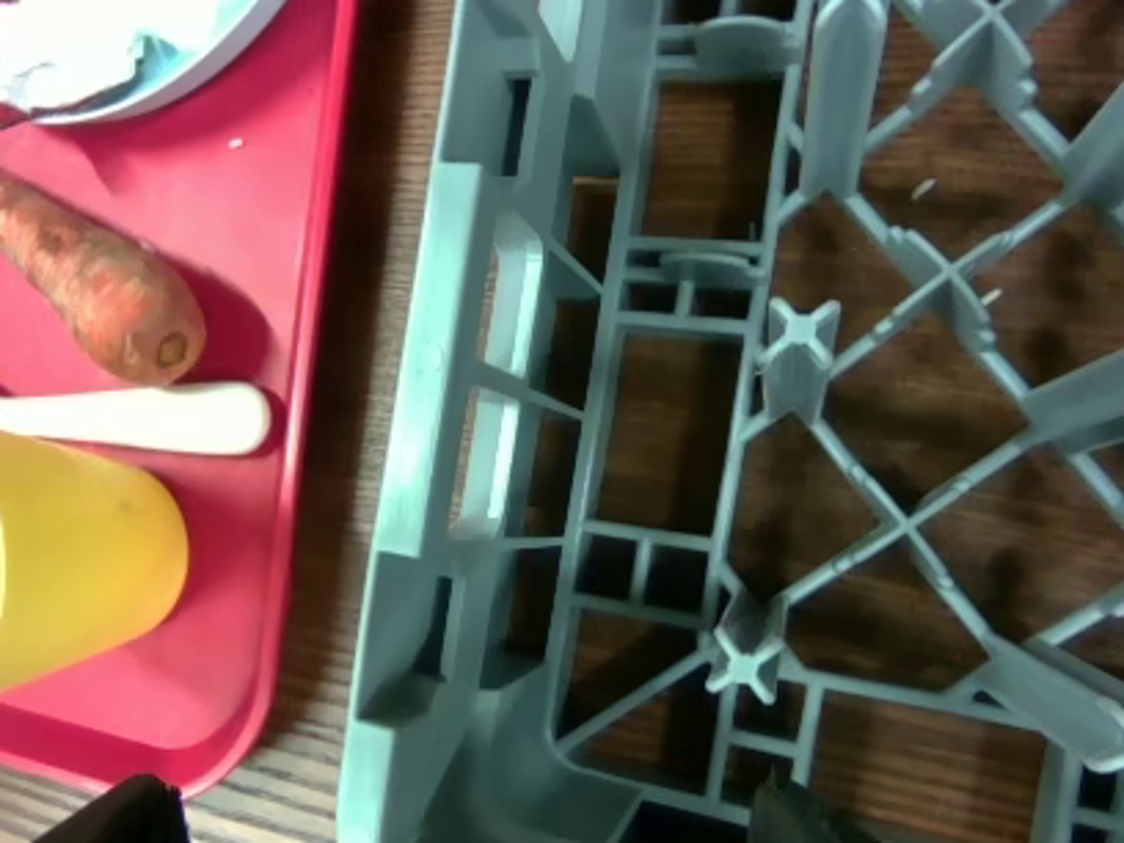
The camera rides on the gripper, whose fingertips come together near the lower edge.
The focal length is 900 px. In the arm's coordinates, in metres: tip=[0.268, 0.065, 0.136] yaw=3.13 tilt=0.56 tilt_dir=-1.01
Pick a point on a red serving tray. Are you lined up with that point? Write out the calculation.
Red serving tray: at (207, 177)
Where the gripper would land: (638, 651)
Gap right in the image ≈ -0.136 m
Gap up in the image ≈ 0.140 m
Image right, in the arm's axes = (cos(yaw), sin(yaw)) = (cos(3.13), sin(3.13)) = (-1.000, 0.012)
Image up, in the arm's axes = (-sin(yaw), cos(yaw)) = (-0.012, -1.000)
Move = gap right × image right + gap up × image up = -0.136 × (-1.000, 0.012) + 0.140 × (-0.012, -1.000) = (0.134, -0.142) m
Goal = tip + move = (0.268, 0.065) + (0.134, -0.142) = (0.402, -0.077) m
Distance to move = √(0.134² + (-0.142)²) = 0.195 m
Lined up (within 0.02 m)? 0.195 ≥ 0.02, so no
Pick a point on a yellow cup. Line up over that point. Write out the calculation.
Yellow cup: at (31, 527)
Where the gripper would land: (638, 651)
Gap right in the image ≈ -0.134 m
Gap up in the image ≈ 0.029 m
Image right, in the arm's axes = (cos(yaw), sin(yaw)) = (cos(3.13), sin(3.13)) = (-1.000, 0.012)
Image up, in the arm's axes = (-sin(yaw), cos(yaw)) = (-0.012, -1.000)
Move = gap right × image right + gap up × image up = -0.134 × (-1.000, 0.012) + 0.029 × (-0.012, -1.000) = (0.134, -0.031) m
Goal = tip + move = (0.268, 0.065) + (0.134, -0.031) = (0.402, 0.034) m
Distance to move = √(0.134² + (-0.031)²) = 0.138 m
Lined up to begin with (within 0.02 m)? 0.138 ≥ 0.02, so no
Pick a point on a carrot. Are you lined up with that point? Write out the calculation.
Carrot: at (117, 290)
Where the gripper would land: (638, 651)
Gap right in the image ≈ -0.143 m
Gap up in the image ≈ 0.096 m
Image right, in the arm's axes = (cos(yaw), sin(yaw)) = (cos(3.13), sin(3.13)) = (-1.000, 0.012)
Image up, in the arm's axes = (-sin(yaw), cos(yaw)) = (-0.012, -1.000)
Move = gap right × image right + gap up × image up = -0.143 × (-1.000, 0.012) + 0.096 × (-0.012, -1.000) = (0.142, -0.098) m
Goal = tip + move = (0.268, 0.065) + (0.142, -0.098) = (0.410, -0.033) m
Distance to move = √(0.142² + (-0.098)²) = 0.173 m
Lined up (within 0.02 m)? 0.173 ≥ 0.02, so no
